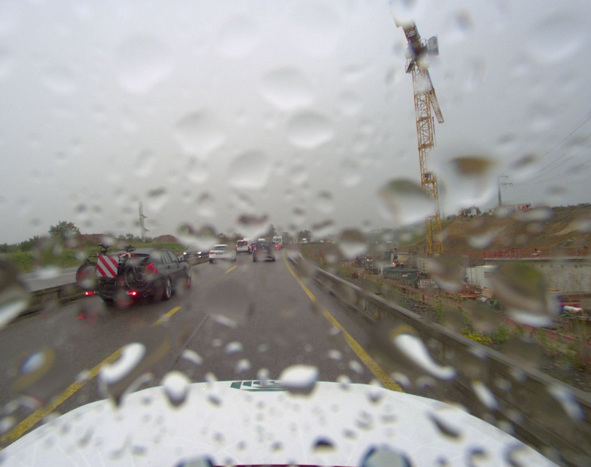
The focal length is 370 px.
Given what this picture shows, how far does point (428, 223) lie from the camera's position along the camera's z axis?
5499 centimetres

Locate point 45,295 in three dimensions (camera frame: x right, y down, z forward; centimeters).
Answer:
(-529, 129, 716)

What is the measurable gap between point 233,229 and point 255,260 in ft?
10.4

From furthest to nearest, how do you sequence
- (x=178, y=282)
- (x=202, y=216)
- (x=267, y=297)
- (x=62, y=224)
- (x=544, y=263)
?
(x=544, y=263)
(x=202, y=216)
(x=267, y=297)
(x=178, y=282)
(x=62, y=224)

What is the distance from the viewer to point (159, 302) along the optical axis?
27.7ft

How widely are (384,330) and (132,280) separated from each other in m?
5.43

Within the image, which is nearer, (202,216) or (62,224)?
(62,224)

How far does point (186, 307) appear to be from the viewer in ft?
28.2

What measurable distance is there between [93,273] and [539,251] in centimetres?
5383

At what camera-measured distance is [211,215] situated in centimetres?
2679

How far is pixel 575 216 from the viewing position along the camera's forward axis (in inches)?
3387

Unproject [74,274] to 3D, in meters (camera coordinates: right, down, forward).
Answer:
(-4.84, 0.87, 7.48)

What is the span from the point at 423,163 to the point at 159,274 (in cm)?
5104

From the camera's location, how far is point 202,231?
2675 cm

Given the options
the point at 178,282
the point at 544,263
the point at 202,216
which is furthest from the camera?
the point at 544,263

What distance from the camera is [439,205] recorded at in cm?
5368

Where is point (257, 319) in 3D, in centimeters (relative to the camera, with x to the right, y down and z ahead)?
(-82, 171, 733)

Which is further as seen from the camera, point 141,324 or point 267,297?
point 267,297

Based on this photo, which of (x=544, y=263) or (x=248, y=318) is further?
(x=544, y=263)

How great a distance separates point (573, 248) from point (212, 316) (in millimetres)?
55313

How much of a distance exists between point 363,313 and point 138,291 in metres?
4.97

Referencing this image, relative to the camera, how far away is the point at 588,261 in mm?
42178

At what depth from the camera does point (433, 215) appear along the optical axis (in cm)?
5408
